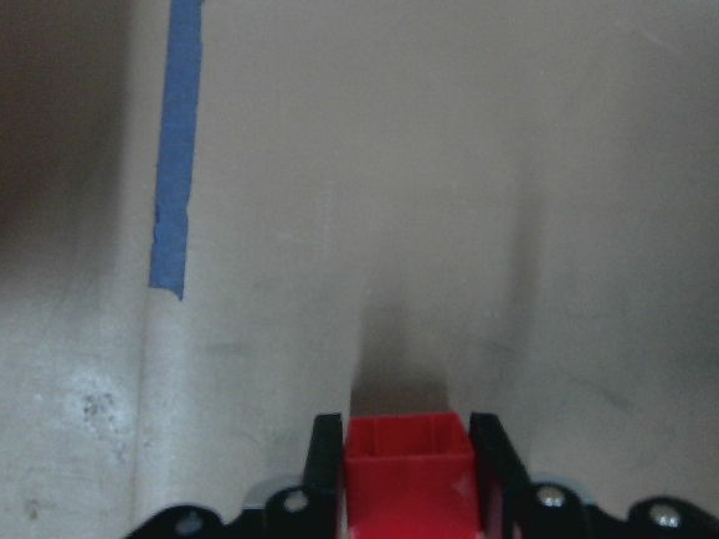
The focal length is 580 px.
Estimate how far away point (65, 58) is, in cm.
16.6
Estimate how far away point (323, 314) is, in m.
0.166
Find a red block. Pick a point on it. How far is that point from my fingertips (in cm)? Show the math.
Where the fingertips would meet: pixel (405, 449), depth ~ 16.0 cm
Red block: pixel (411, 467), depth ~ 13.5 cm
Ahead = object depth - fingertip depth = 13.5 - 16.0 = -2.5 cm
Right of the fingertips ~ 0.0 cm
Down from the fingertips ~ -0.5 cm
Total distance = sqrt(ahead**2 + right**2 + down**2) = sqrt((-2.5)**2 + 0.0**2 + (-0.5)**2) = 2.5 cm
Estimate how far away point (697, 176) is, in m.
0.163
